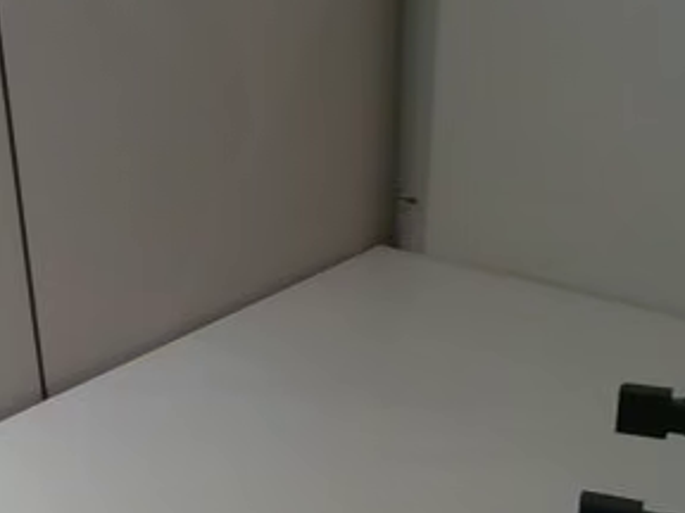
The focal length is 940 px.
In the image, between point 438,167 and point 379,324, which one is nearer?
point 379,324

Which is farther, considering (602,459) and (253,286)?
(253,286)

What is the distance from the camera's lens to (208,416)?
60.6 centimetres

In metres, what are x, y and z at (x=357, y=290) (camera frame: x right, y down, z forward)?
(0.012, 0.031, 0.828)

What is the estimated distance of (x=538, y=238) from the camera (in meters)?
0.850

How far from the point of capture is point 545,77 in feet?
2.663

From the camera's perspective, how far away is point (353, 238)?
90.7cm

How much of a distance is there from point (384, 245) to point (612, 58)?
280 millimetres

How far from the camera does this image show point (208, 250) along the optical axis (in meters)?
0.737

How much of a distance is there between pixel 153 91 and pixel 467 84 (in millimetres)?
310

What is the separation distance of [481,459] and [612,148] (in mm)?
334

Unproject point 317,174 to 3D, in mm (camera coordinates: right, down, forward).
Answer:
(-24, -70, 832)

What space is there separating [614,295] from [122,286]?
0.417 meters

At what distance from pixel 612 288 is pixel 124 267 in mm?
415

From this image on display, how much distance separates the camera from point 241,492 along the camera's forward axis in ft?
1.713

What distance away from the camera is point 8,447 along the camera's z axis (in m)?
0.547

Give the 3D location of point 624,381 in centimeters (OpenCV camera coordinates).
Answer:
(19.5, 8.9, 68.2)

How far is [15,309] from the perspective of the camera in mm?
581

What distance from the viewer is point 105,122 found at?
24.39 inches

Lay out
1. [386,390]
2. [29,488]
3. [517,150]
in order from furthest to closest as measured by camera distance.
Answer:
1. [517,150]
2. [386,390]
3. [29,488]

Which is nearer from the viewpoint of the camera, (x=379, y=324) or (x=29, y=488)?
(x=29, y=488)

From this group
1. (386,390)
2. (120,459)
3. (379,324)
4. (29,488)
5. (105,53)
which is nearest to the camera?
(29,488)

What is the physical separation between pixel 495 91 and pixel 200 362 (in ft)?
1.163
